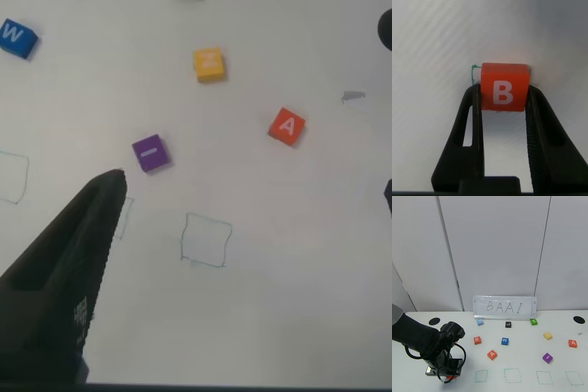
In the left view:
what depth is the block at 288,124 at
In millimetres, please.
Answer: It's roughly 375 millimetres from the lens.
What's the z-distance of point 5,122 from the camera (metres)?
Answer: About 0.396 metres from the camera.
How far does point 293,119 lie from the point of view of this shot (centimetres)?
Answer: About 37.5 centimetres.
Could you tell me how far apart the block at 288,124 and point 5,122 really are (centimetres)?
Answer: It comes to 30.3 centimetres.
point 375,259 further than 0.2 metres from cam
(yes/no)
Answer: Yes.
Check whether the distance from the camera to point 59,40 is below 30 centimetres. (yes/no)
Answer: No.
